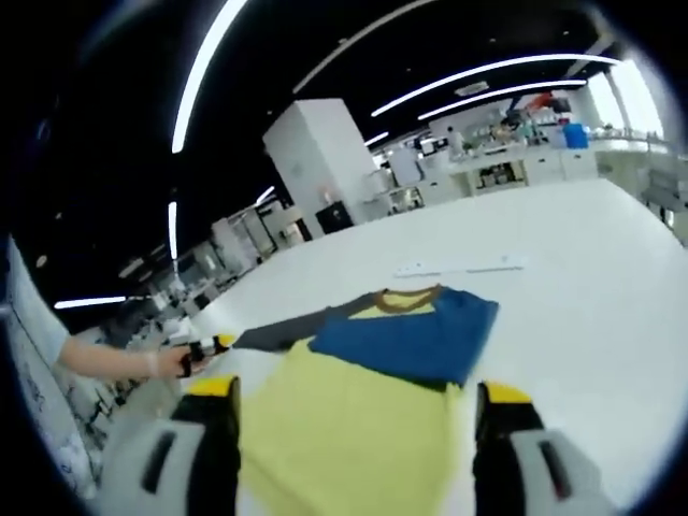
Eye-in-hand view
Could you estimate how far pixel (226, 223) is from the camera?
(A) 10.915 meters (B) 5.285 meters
B
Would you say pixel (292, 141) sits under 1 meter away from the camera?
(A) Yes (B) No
B
